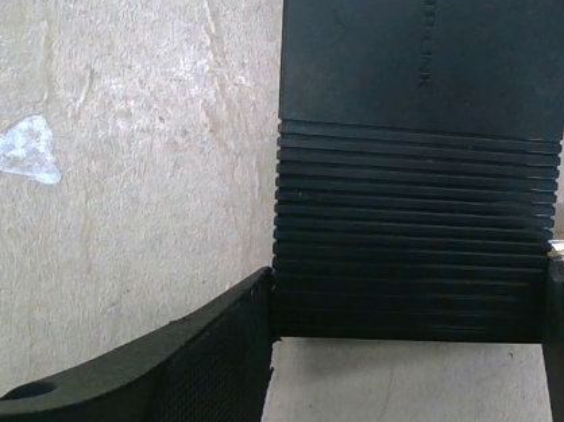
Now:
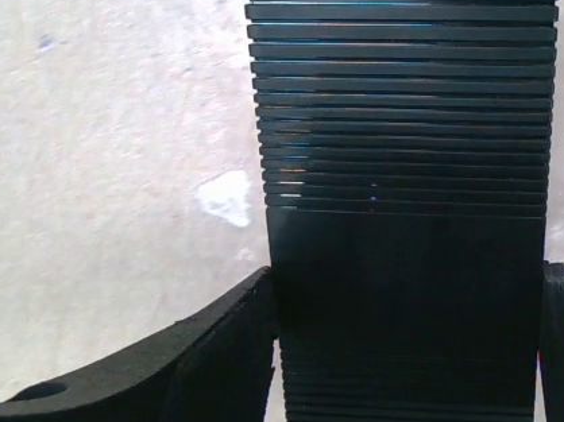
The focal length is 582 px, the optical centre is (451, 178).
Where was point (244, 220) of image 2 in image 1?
[54, 175]
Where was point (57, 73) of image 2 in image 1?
out of view
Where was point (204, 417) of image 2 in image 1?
on the gripper
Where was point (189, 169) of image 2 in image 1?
out of view
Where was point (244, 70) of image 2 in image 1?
out of view
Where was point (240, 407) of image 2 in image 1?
on the gripper
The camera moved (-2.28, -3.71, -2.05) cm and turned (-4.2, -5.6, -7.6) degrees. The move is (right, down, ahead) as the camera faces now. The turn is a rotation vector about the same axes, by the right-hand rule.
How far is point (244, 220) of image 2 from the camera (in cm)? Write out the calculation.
Match in image 1: (54, 175)
Lens distortion: too large to triangulate
Depth by eye ≈ 17.6 cm
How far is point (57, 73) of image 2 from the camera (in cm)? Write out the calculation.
Match in image 1: out of view, so can't triangulate
Depth by eye ≈ 16.6 cm
